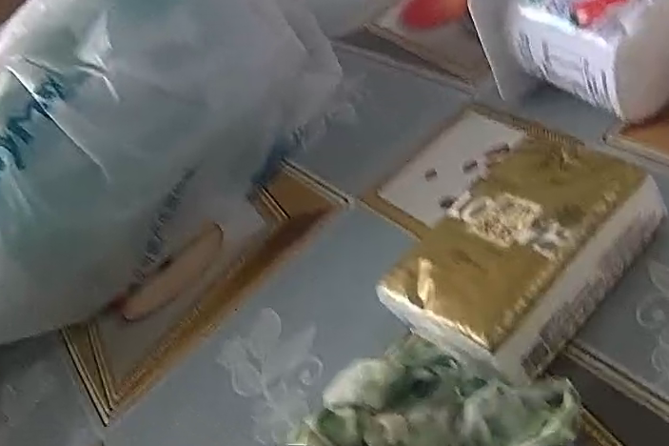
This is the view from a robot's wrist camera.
In the sentence 'the blue-and-white plastic bag at [147, 90] is ___ than the box at [538, 240]', which word makes the sentence true, bigger or smaller?
Answer:
bigger
To look directly at the box at [538, 240], should a person facing the camera head-on turn right or left?
Answer:
left
